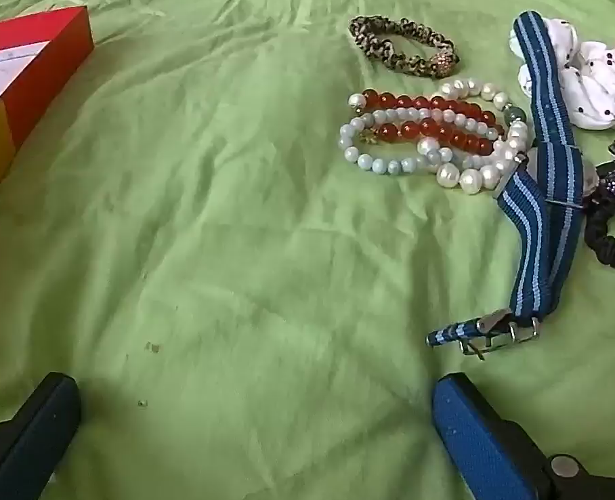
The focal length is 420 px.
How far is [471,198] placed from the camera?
149 millimetres

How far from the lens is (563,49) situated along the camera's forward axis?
182mm

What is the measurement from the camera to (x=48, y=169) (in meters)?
0.14

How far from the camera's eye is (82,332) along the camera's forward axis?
0.336 ft

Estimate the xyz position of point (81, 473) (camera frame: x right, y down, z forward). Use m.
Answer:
(-0.052, 0.053, 0.078)

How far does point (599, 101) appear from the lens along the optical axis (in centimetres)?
17.5

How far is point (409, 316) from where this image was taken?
0.376ft

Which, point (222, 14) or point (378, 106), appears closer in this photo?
point (378, 106)

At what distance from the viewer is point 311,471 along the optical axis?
0.276 feet

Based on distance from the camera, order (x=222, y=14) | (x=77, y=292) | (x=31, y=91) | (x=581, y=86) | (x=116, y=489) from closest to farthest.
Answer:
1. (x=116, y=489)
2. (x=77, y=292)
3. (x=31, y=91)
4. (x=581, y=86)
5. (x=222, y=14)

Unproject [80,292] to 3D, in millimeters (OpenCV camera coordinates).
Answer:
(-67, 13, 111)

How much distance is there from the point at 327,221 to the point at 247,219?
2.6 cm

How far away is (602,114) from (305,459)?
0.22 meters

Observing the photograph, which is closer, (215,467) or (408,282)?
(215,467)

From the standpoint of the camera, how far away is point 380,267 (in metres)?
0.12

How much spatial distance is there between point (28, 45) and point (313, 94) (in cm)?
19.7

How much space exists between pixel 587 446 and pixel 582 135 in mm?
166

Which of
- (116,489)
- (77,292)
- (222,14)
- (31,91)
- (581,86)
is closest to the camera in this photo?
(116,489)

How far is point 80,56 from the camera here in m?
0.20

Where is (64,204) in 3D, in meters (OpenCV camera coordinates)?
(-0.088, -0.017, 0.132)

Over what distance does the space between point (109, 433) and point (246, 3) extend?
265 mm

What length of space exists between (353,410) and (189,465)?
0.04m

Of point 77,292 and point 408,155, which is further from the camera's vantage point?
point 408,155
